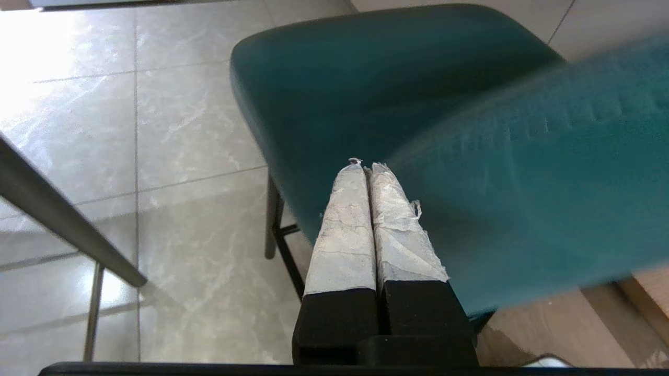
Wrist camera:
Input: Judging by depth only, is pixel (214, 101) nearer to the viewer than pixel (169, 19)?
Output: yes
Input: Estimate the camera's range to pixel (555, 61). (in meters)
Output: 0.4 metres
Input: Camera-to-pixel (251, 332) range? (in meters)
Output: 0.8 metres
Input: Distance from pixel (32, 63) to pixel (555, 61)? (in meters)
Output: 1.7 metres
